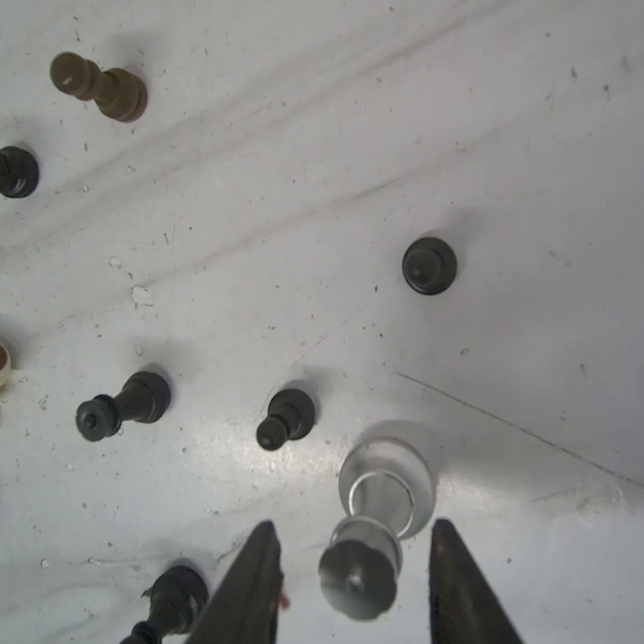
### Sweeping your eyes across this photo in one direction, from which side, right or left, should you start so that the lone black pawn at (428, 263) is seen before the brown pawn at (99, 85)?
right

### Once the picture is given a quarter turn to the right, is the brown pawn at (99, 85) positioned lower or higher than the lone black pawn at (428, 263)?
higher

